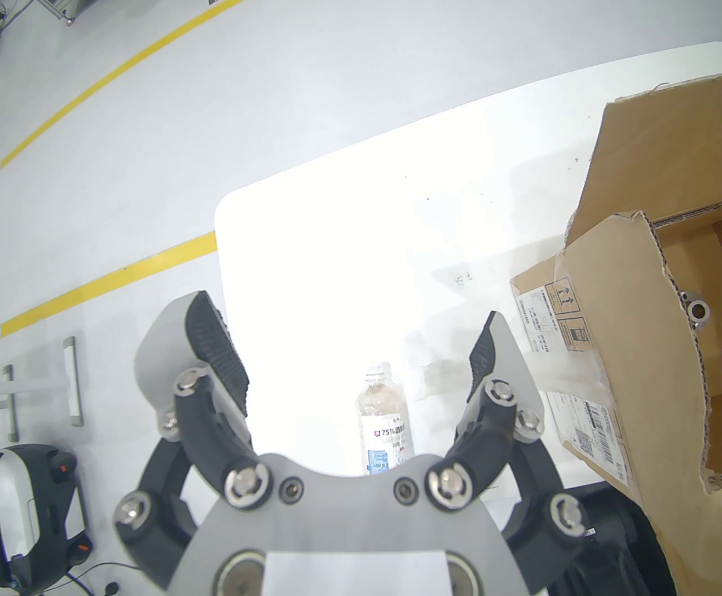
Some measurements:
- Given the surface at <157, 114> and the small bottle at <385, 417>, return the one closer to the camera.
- The small bottle at <385, 417>.
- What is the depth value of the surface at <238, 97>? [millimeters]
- 1288 mm.
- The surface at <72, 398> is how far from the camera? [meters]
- 1.304 m.
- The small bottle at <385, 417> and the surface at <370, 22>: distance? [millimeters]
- 1654 mm.
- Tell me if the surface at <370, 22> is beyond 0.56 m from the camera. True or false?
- True.
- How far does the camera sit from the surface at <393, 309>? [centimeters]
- 42.3 cm.
